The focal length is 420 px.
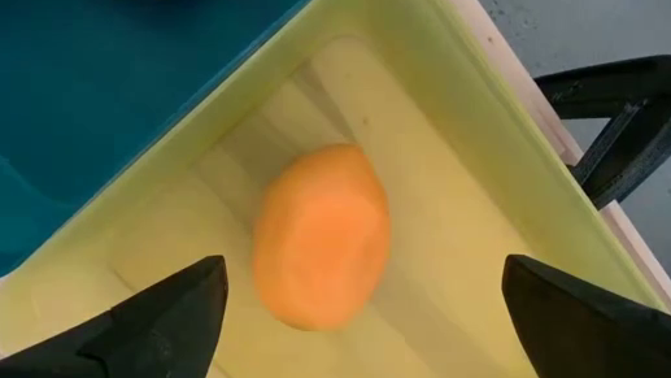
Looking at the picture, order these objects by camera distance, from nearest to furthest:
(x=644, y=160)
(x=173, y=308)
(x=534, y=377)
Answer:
(x=173, y=308)
(x=644, y=160)
(x=534, y=377)

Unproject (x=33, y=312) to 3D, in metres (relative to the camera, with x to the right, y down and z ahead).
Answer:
(-0.113, 0.046, 0.152)

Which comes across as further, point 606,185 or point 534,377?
point 534,377

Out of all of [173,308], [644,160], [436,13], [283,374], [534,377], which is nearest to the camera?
[173,308]

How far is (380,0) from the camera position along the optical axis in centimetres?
17.0

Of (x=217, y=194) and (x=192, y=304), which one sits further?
(x=217, y=194)

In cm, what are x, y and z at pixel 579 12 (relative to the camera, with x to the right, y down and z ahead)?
(62.4, -45.1, 109.6)

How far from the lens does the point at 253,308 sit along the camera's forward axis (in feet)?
0.696

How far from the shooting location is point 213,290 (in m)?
0.094

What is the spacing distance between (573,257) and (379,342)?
0.350 ft

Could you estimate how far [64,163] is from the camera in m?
0.189

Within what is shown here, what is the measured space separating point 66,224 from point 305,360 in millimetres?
139

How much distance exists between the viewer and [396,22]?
0.177m

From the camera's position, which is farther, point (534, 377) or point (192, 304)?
point (534, 377)

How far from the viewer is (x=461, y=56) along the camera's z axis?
15.5cm

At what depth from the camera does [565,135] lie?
8.85 inches

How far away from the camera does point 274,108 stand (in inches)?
7.96

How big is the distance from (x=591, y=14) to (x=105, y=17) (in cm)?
124.6

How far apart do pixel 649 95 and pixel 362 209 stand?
0.154 meters

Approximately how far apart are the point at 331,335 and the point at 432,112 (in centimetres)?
12.7

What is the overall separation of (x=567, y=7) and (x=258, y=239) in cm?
121.7

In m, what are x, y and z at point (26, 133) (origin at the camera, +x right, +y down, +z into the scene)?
(-0.138, -0.025, 0.185)

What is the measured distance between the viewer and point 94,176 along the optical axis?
192 millimetres
